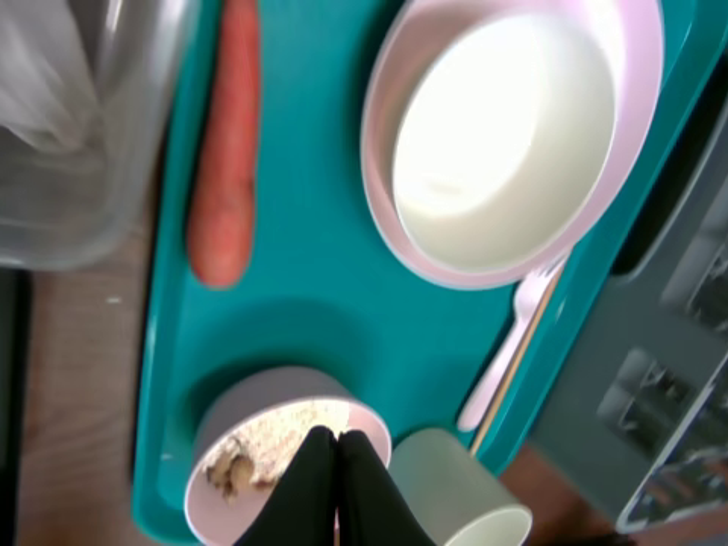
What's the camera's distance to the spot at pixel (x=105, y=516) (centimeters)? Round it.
About 29 centimeters.
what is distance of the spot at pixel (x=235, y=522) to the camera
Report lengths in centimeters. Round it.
The depth is 28 centimeters.
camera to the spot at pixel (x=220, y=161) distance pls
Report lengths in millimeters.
It's roughly 202 millimeters from the lens.
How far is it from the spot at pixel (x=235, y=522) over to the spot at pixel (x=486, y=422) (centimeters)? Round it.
The distance is about 21 centimeters.
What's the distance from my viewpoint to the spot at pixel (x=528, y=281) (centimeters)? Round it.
Somewhere near 34 centimeters.
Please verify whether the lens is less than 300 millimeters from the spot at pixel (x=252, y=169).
Yes
